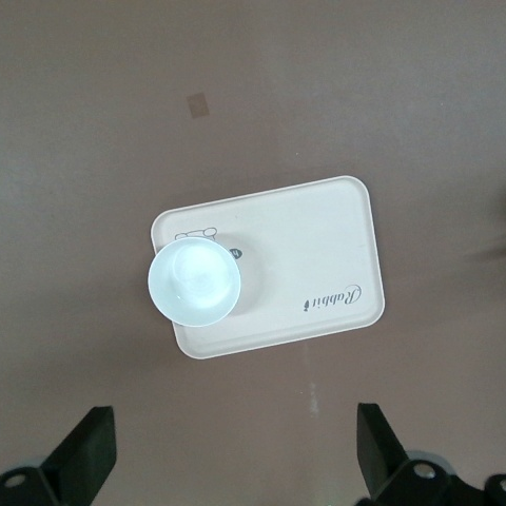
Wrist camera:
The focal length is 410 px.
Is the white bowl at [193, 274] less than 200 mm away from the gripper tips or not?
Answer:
no
